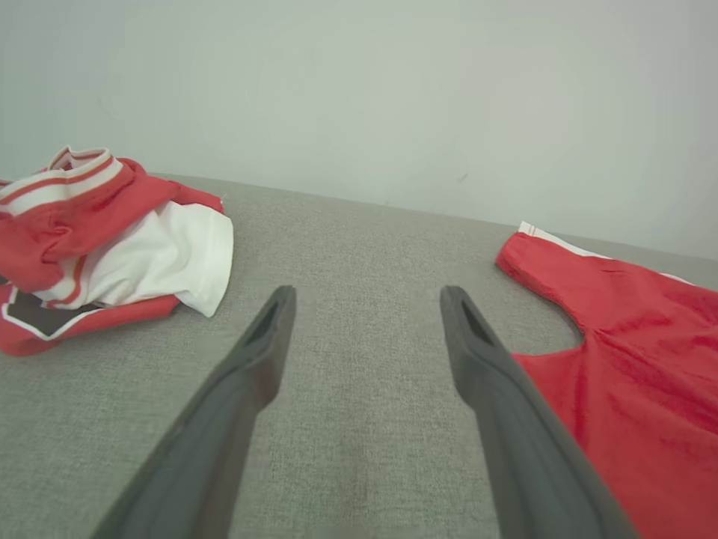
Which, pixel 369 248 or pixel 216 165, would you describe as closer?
pixel 369 248

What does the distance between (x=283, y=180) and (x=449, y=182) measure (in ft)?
0.88

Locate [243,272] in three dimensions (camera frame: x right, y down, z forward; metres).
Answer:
(-0.085, 0.002, 0.270)

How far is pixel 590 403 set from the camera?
8.54 inches

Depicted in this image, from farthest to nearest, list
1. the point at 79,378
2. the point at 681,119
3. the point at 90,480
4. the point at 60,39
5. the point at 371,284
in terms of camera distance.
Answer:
the point at 681,119
the point at 60,39
the point at 371,284
the point at 79,378
the point at 90,480

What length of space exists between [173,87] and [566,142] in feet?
1.94

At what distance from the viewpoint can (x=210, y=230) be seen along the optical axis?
10.26 inches

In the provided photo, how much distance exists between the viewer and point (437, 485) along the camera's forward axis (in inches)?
6.91

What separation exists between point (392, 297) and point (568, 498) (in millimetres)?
218

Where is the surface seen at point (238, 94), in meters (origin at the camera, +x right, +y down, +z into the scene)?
(-0.171, -0.248, 0.513)

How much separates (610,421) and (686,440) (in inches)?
1.72

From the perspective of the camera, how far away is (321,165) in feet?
1.88

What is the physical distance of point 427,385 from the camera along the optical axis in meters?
0.22

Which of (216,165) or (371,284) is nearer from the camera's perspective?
(371,284)

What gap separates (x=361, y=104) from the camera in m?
0.52

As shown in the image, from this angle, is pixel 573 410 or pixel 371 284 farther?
pixel 371 284

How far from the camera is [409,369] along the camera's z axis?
222 millimetres

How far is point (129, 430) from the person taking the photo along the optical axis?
173 mm

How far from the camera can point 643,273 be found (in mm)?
347

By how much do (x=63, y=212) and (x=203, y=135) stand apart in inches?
15.74

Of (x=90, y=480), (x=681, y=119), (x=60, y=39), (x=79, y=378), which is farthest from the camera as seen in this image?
(x=681, y=119)

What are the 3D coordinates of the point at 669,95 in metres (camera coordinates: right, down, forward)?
(0.466, -0.261, 0.522)

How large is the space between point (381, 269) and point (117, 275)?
18.0 centimetres
